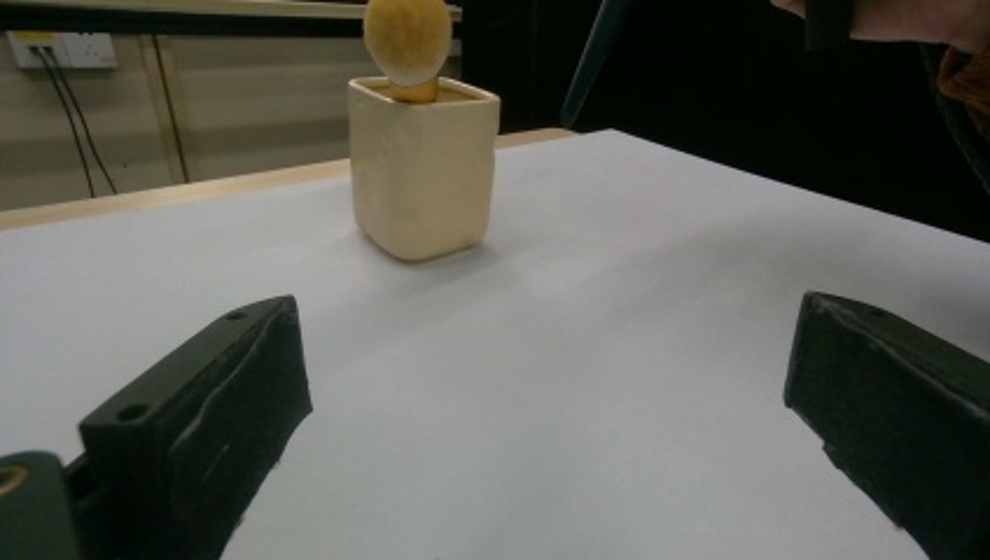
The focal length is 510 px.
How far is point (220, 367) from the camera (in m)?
0.068
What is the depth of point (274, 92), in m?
1.456
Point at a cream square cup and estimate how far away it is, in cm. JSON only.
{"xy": [421, 145], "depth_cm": 30.5}
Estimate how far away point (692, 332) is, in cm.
31.4
